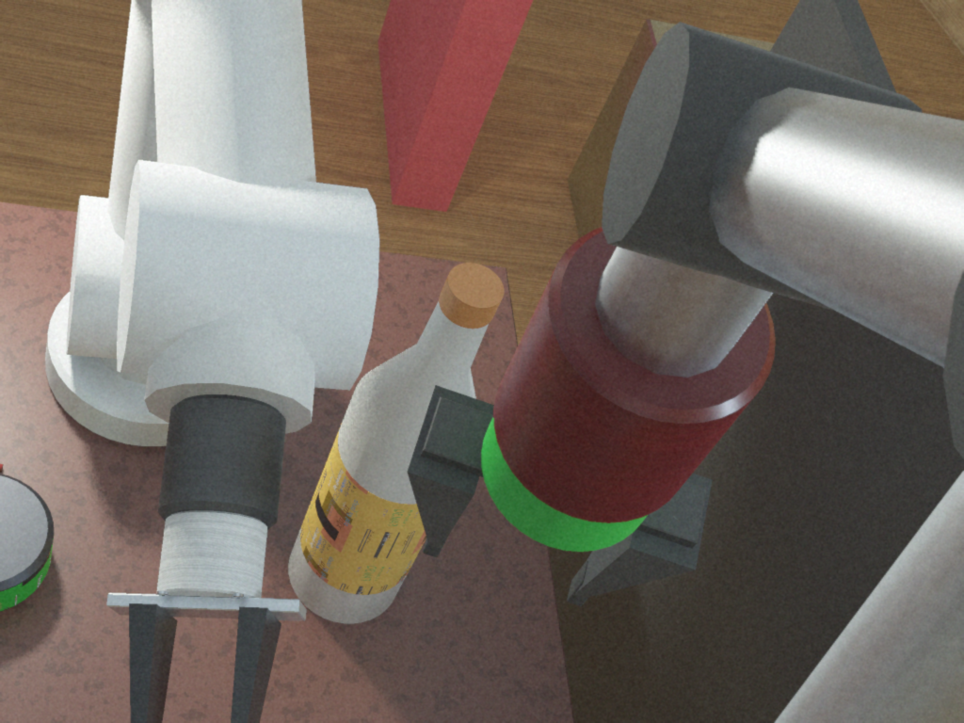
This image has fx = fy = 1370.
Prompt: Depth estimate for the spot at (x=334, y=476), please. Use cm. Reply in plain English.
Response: 80.7 cm, roughly.

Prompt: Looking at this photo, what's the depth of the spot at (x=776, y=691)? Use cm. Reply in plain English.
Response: Roughly 90.3 cm from the viewpoint.

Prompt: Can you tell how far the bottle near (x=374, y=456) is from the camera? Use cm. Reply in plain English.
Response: It's about 76.4 cm away.

